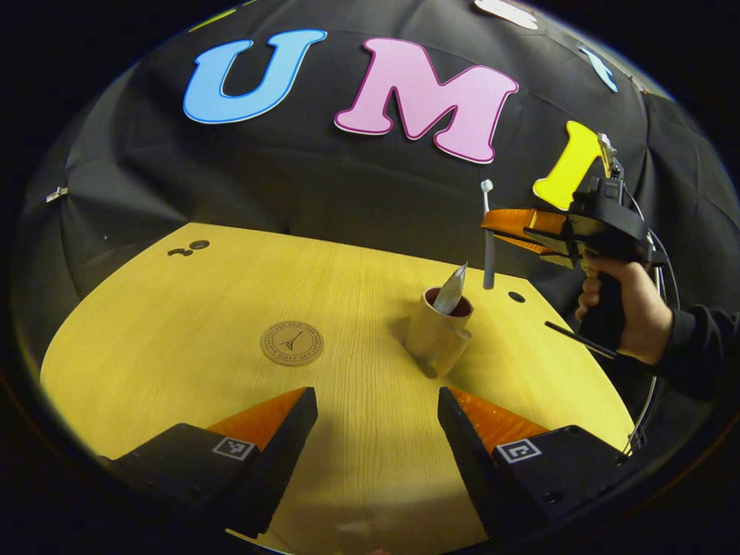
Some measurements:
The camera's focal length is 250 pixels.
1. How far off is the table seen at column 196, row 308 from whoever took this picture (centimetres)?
33.8 centimetres
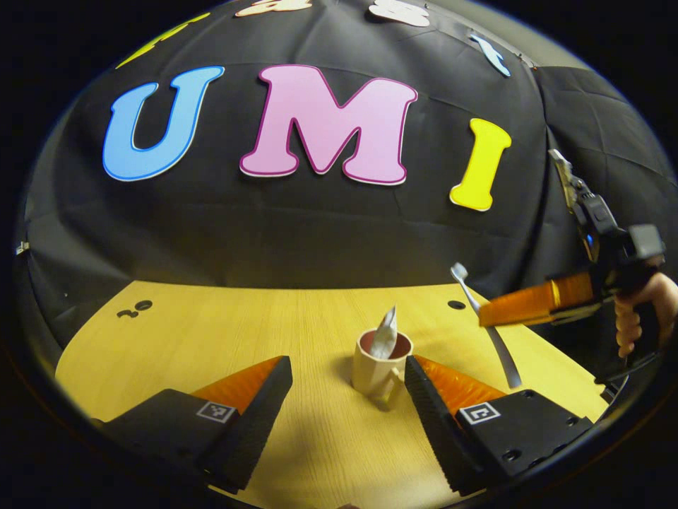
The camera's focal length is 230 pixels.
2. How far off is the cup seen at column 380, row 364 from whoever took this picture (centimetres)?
23.6 centimetres
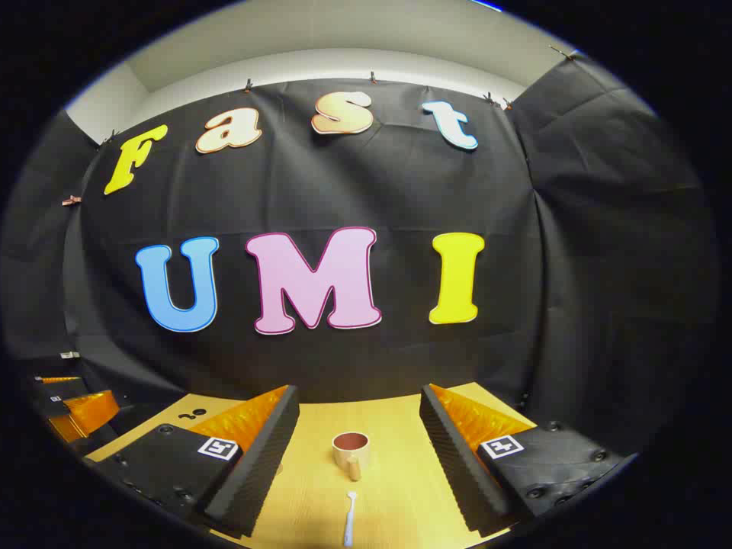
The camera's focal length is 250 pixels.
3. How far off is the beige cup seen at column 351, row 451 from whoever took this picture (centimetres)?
34.3 centimetres
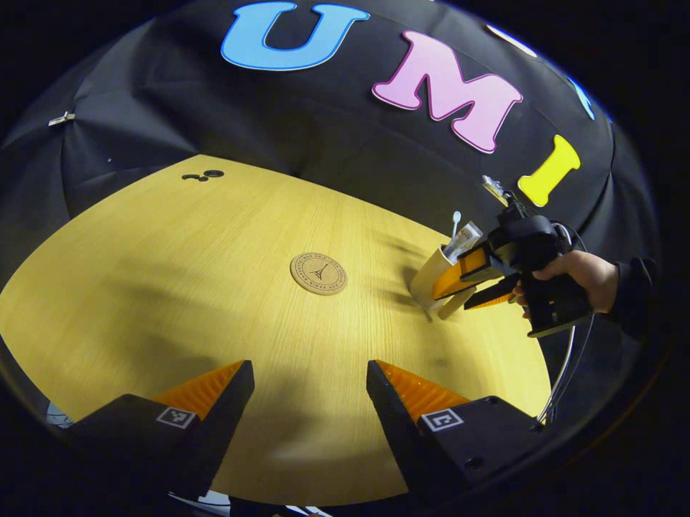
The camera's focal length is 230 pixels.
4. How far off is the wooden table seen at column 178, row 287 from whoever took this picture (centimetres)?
22.4 centimetres
